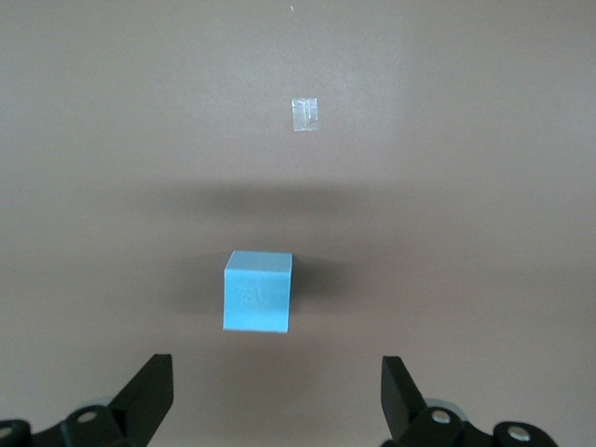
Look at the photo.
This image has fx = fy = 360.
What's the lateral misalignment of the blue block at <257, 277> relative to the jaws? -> About 1.1 in to the left, I think.
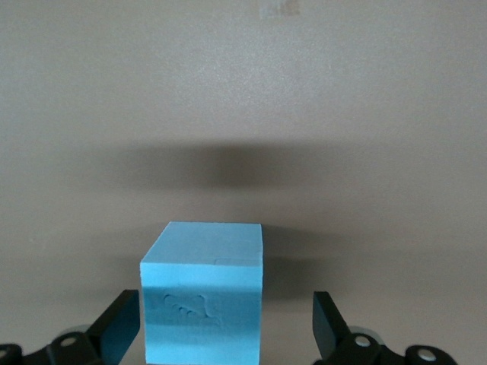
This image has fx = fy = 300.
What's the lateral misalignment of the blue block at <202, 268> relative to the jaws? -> About 0.4 in to the left, I think.
